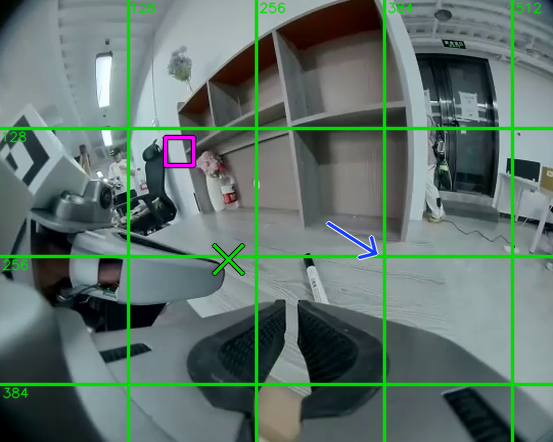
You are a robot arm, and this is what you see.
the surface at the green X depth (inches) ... 13.1
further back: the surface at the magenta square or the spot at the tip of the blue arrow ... surface at the magenta square
